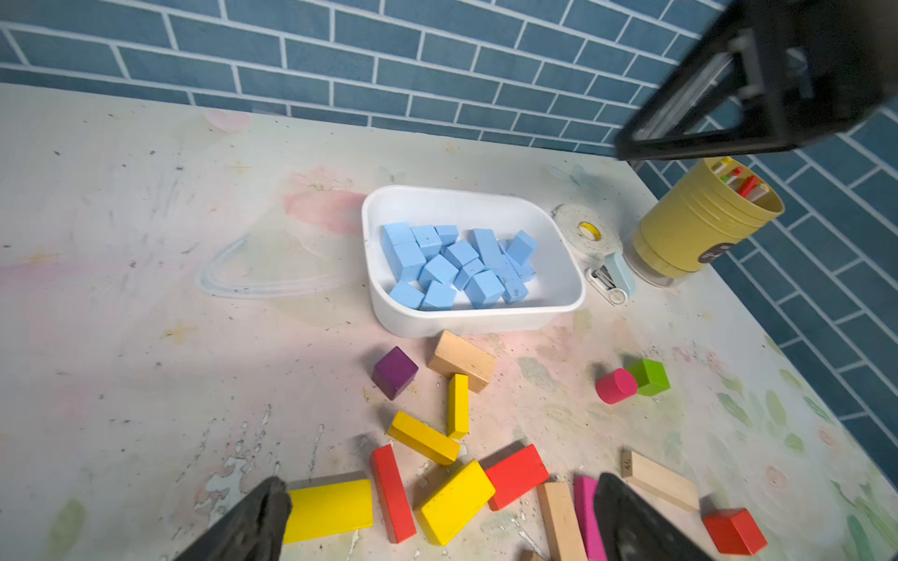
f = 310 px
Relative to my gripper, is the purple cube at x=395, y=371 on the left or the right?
From what I can see, left.
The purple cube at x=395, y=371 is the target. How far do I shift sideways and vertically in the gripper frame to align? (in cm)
It's 3.8 centimetres left and 9.0 centimetres down in the gripper's frame.
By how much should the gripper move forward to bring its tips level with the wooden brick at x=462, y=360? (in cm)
18.3 centimetres forward.
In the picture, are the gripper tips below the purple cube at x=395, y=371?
Yes.
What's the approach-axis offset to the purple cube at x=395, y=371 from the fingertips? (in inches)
Approximately 6.2 inches.
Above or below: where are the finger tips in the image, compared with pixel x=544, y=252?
In the image, the finger tips are below pixel x=544, y=252.
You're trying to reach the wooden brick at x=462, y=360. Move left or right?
The answer is right.
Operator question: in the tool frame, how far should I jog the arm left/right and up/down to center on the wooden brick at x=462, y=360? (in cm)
Go 2.3 centimetres right and 9.7 centimetres down.
